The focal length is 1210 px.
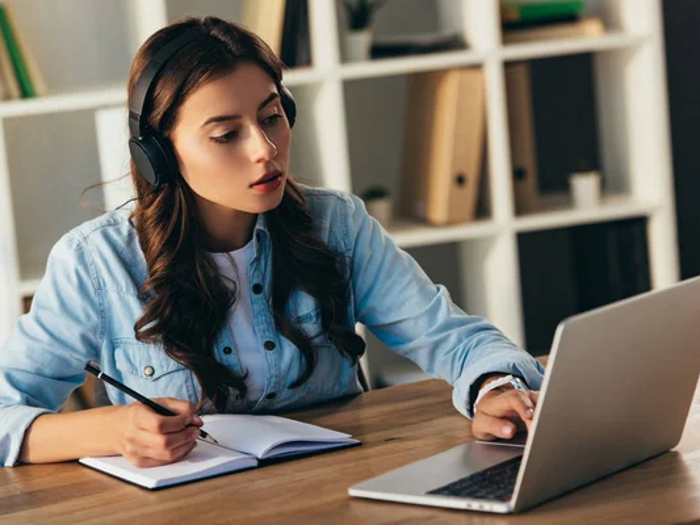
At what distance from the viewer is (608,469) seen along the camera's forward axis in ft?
4.34

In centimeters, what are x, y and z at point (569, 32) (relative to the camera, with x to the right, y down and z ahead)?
(60, -63, 331)

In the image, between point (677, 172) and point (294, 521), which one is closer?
point (294, 521)

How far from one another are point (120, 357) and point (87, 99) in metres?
1.25

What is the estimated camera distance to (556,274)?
146 inches

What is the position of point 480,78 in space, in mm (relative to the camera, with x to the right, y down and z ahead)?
(343, -486, 3180)

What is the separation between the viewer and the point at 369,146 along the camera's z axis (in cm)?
356

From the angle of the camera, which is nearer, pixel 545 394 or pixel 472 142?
pixel 545 394

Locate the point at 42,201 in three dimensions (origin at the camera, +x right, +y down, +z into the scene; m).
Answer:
(-0.85, -0.17, 3.32)

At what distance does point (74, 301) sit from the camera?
6.00 ft

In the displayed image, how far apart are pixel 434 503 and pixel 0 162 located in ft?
6.39

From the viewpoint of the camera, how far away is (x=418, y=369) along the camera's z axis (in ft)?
11.3

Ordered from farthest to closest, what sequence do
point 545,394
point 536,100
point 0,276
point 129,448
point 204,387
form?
1. point 536,100
2. point 0,276
3. point 204,387
4. point 129,448
5. point 545,394

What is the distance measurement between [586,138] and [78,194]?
151cm

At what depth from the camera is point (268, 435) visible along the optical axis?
5.07 feet

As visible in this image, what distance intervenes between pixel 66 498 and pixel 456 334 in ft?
2.22

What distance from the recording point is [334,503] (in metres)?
1.31

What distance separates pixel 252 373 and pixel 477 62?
160cm

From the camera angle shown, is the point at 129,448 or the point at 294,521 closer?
the point at 294,521

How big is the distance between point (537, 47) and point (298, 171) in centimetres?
72

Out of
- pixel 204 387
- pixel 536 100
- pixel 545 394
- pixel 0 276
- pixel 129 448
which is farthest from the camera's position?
pixel 536 100

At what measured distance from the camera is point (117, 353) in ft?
6.10

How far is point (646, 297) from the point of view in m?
1.22
